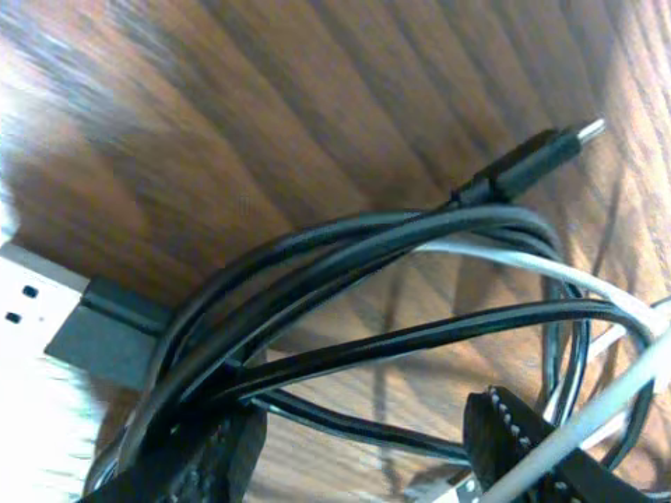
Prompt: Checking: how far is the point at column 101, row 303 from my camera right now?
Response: 8 centimeters

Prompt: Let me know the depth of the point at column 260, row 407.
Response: 9 centimeters

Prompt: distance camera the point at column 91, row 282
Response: 7 centimeters

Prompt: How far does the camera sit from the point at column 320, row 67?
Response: 7 centimeters

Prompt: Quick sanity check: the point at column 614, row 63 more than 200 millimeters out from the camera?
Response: No

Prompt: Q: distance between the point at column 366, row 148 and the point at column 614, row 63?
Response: 6 centimeters

